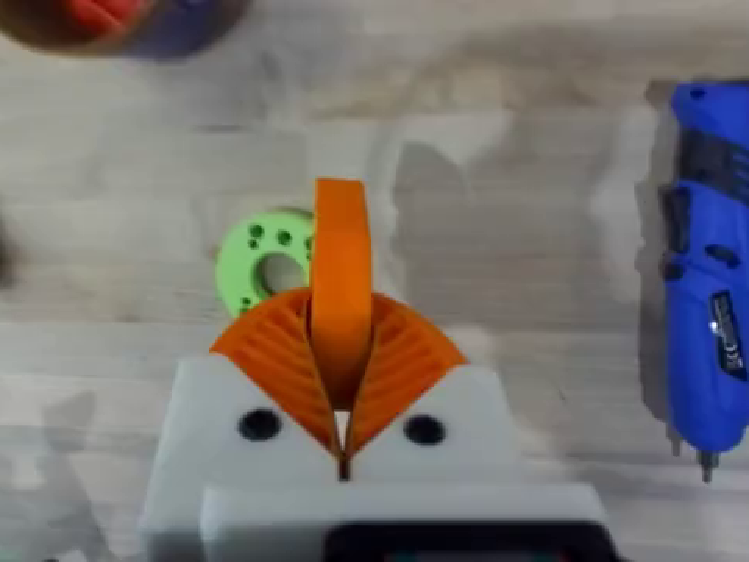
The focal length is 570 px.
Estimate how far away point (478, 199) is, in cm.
36.1
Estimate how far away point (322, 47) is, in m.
0.360
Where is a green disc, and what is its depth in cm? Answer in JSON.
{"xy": [275, 233], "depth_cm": 37.3}
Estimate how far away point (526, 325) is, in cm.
37.1
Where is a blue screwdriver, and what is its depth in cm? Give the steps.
Pixel: (721, 197)
Edge pixels: (717, 82), (722, 452)
Apparent span = sqrt((722 - 717)^2 + (452 - 82)^2) = 370 px
Physical span: about 20.3 cm
Distance = focal length * physical span / apparent span = 570 * 20.3 / 370 = 31.3 cm
